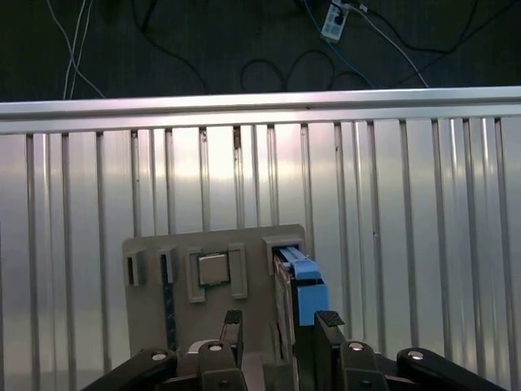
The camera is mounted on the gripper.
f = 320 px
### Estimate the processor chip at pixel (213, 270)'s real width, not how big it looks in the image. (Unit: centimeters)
3.2 cm.

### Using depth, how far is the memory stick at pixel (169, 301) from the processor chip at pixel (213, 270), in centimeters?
5.8 cm.

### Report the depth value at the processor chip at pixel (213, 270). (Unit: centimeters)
35.5 cm.

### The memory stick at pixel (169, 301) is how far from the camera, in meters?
0.348 m.

